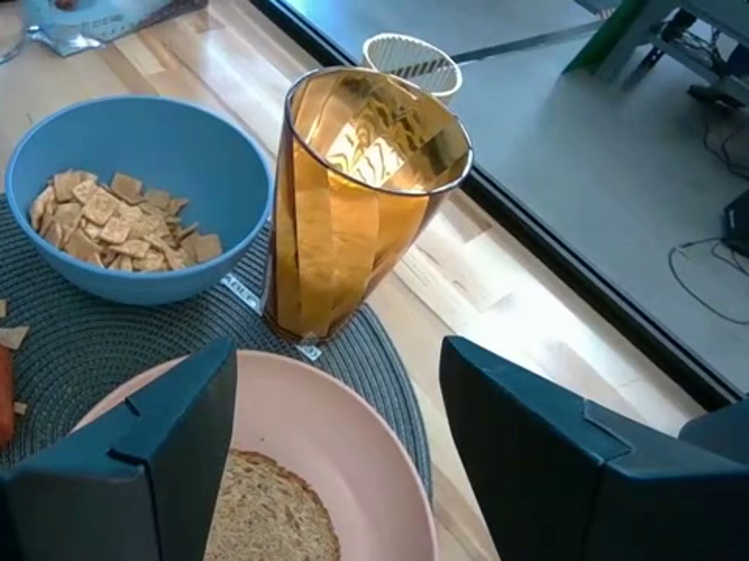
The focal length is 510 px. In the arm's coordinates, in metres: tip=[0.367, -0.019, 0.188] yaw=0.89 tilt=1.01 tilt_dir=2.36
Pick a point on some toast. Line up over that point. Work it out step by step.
Toast: pixel (272, 527)
Spot straight below the gripper: (263, 536)
Gap right in the picture: about 0.004 m
Gap up in the picture: about 0.005 m
Picture right, in the arm's axes = (cos(yaw), sin(yaw)) = (cos(0.89), sin(0.89)) = (0.629, 0.777)
Picture up, in the arm's axes = (-sin(yaw), cos(yaw)) = (-0.777, 0.629)
Move = gap right * picture right + gap up * picture up = 0.004 * (0.629, 0.777) + 0.005 * (-0.777, 0.629) = (-0.001, 0.006) m
New position = tip + move = (0.367, -0.019) + (-0.001, 0.006) = (0.366, -0.013) m
Distance to move = sqrt((-0.001)^2 + 0.006^2) = 0.006 m
Lined up before moving (within 0.02 m)? 0.006 < 0.02, so yes
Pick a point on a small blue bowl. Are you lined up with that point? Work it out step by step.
Small blue bowl: pixel (155, 139)
Spot straight below the gripper: (263, 536)
Gap right in the picture: about -0.095 m
Gap up in the picture: about 0.241 m
Picture right, in the arm's axes = (cos(yaw), sin(yaw)) = (cos(0.89), sin(0.89)) = (0.629, 0.777)
Picture up, in the arm's axes = (-sin(yaw), cos(yaw)) = (-0.777, 0.629)
Move = gap right * picture right + gap up * picture up = -0.095 * (0.629, 0.777) + 0.241 * (-0.777, 0.629) = (-0.247, 0.078) m
New position = tip + move = (0.367, -0.019) + (-0.247, 0.078) = (0.120, 0.059) m
Distance to move = sqrt((-0.247)^2 + 0.078^2) = 0.259 m
Lined up (within 0.02 m)? 0.259 >= 0.02, so no
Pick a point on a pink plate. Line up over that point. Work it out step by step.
Pink plate: pixel (308, 423)
Spot straight below the gripper: (263, 536)
Gap right in the picture: about 0.023 m
Gap up in the picture: about 0.062 m
Picture right, in the arm's axes = (cos(yaw), sin(yaw)) = (cos(0.89), sin(0.89)) = (0.629, 0.777)
Picture up, in the arm's axes = (-sin(yaw), cos(yaw)) = (-0.777, 0.629)
Move = gap right * picture right + gap up * picture up = 0.023 * (0.629, 0.777) + 0.062 * (-0.777, 0.629) = (-0.034, 0.057) m
New position = tip + move = (0.367, -0.019) + (-0.034, 0.057) = (0.333, 0.038) m
Distance to move = sqrt((-0.034)^2 + 0.057^2) = 0.066 m
Lined up before moving (within 0.02 m)? 0.066 >= 0.02, so no
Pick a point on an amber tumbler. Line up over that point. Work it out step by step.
Amber tumbler: pixel (373, 148)
Spot straight below the gripper: (263, 536)
Gap right in the picture: about 0.037 m
Gap up in the picture: about 0.167 m
Picture right, in the arm's axes = (cos(yaw), sin(yaw)) = (cos(0.89), sin(0.89)) = (0.629, 0.777)
Picture up, in the arm's axes = (-sin(yaw), cos(yaw)) = (-0.777, 0.629)
Move = gap right * picture right + gap up * picture up = 0.037 * (0.629, 0.777) + 0.167 * (-0.777, 0.629) = (-0.106, 0.134) m
New position = tip + move = (0.367, -0.019) + (-0.106, 0.134) = (0.261, 0.115) m
Distance to move = sqrt((-0.106)^2 + 0.134^2) = 0.171 m
Lined up before moving (within 0.02 m)? 0.171 >= 0.02, so no
